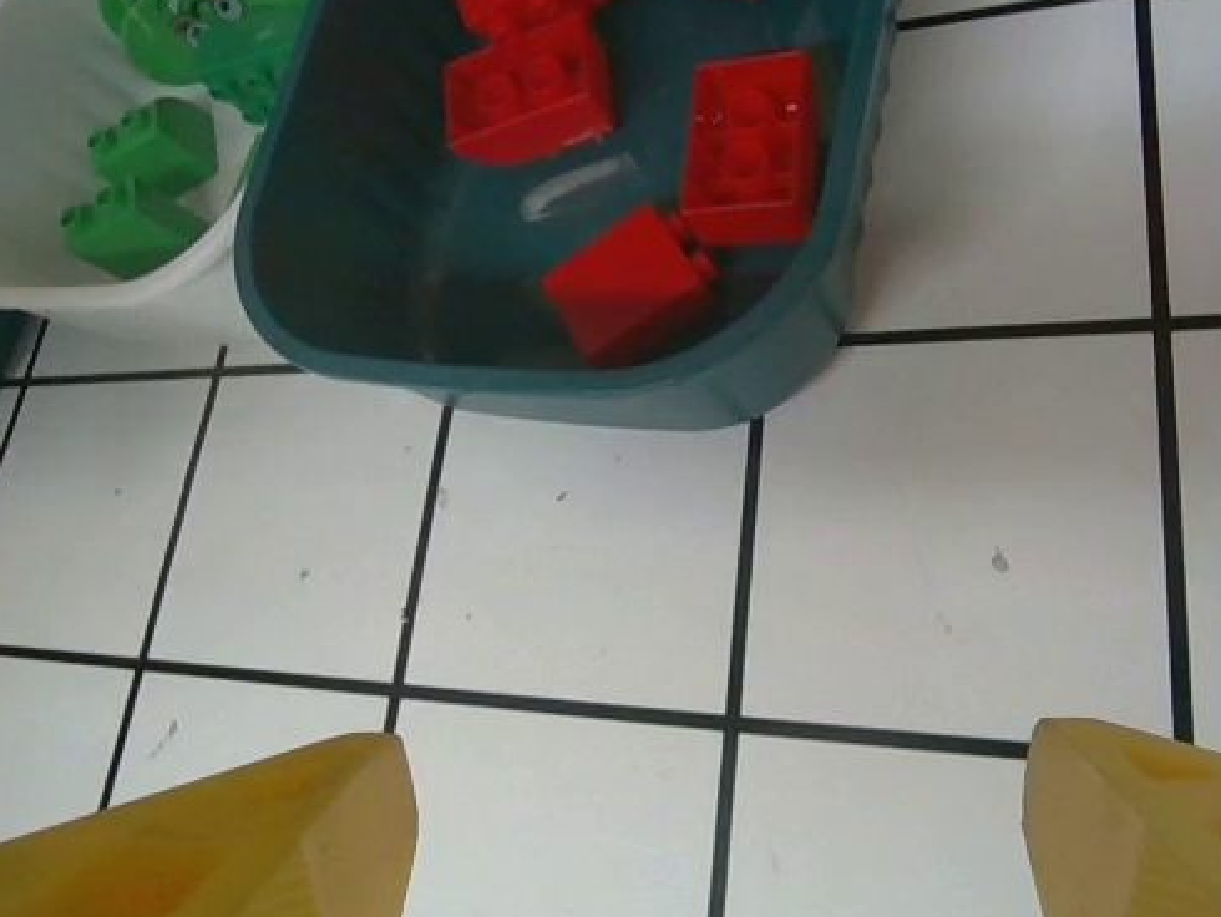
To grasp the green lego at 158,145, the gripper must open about 0.043 metres.
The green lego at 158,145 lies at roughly 0.352 metres from the camera.
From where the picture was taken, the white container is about 0.362 metres away.
